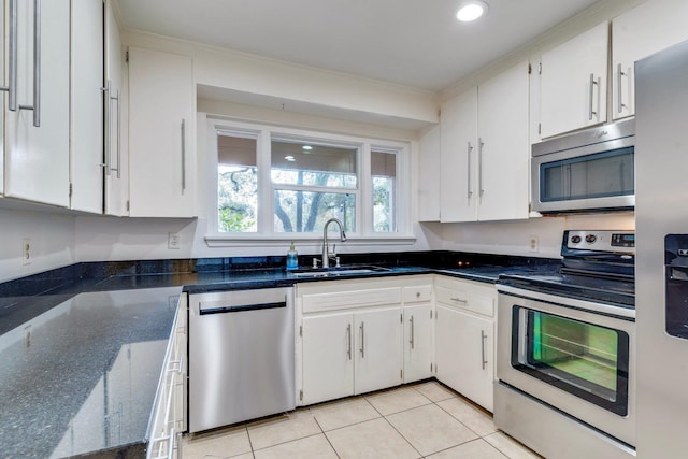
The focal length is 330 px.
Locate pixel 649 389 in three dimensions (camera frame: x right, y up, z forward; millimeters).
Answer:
(1117, -585, 1213)

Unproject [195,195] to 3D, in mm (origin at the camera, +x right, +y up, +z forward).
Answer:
(-946, 219, 2109)

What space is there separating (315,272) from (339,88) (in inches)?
55.5

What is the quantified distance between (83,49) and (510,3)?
1984mm

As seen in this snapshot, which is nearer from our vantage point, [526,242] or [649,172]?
[649,172]

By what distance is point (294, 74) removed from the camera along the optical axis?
93.4 inches

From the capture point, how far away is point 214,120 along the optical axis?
246 centimetres

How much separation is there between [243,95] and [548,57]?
1959 mm

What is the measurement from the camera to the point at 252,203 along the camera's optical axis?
262cm

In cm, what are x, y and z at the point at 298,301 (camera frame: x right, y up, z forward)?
(-29, -46, 212)

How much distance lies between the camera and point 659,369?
1.19m

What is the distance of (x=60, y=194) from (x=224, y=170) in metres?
1.56

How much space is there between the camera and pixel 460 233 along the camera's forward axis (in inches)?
121

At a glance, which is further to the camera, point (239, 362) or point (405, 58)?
point (405, 58)

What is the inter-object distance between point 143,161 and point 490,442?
8.41ft

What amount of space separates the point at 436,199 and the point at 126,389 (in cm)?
264

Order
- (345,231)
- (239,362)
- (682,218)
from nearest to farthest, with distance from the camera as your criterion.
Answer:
(682,218) → (239,362) → (345,231)

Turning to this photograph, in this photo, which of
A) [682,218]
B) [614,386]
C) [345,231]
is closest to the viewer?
[682,218]

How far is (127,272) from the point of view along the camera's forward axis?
2.18 metres

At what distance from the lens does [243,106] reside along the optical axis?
2508mm

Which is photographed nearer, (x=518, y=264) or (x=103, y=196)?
(x=103, y=196)

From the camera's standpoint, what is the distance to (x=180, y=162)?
6.79 ft

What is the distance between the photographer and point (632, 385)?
1316mm
